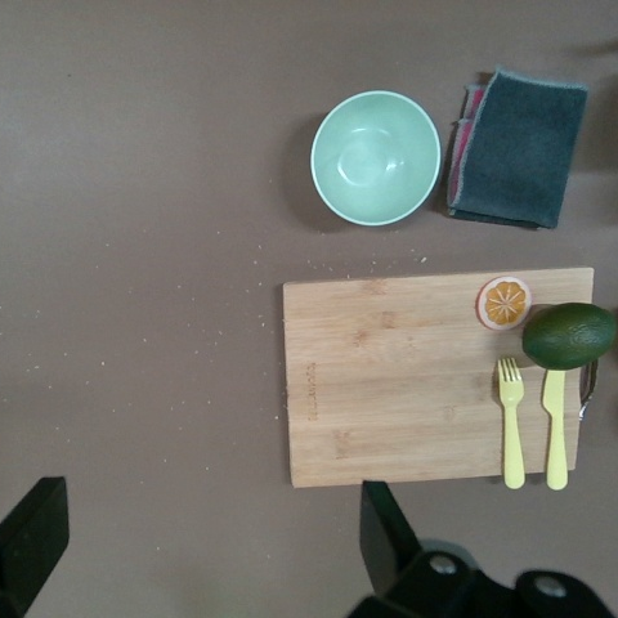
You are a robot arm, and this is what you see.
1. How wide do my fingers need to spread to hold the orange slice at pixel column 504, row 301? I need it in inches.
About 2.2 inches.
